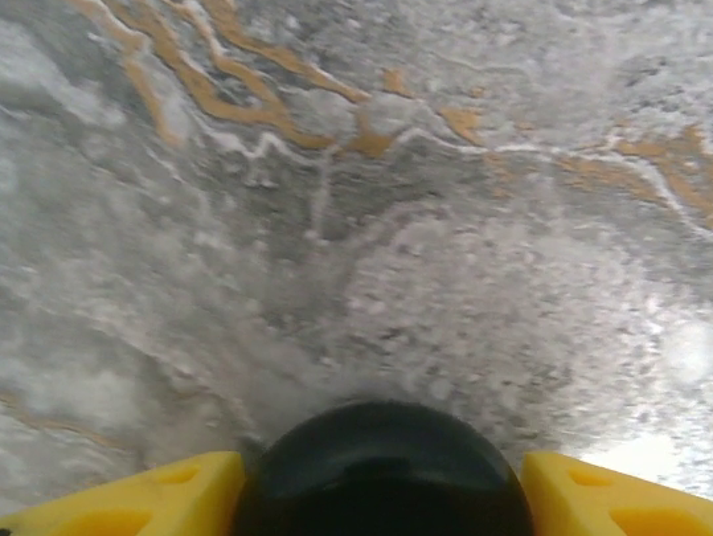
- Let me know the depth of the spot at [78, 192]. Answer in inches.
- 3.4 in
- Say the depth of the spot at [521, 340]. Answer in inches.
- 3.6 in
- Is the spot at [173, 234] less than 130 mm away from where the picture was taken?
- yes
